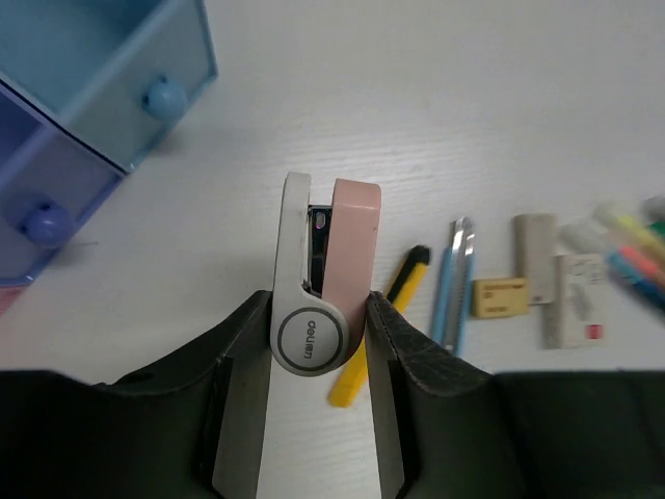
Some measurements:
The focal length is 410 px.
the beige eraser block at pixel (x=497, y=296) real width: 2.2 centimeters
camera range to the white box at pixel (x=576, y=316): 23.9 centimeters
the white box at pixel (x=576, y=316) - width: 3.1 centimeters
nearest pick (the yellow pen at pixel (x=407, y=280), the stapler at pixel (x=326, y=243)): the stapler
